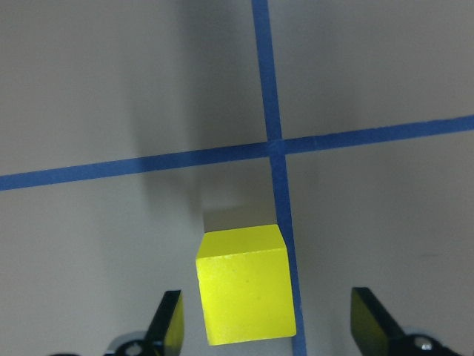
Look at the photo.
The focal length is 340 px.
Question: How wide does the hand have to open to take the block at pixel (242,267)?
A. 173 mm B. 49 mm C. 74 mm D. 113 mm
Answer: B

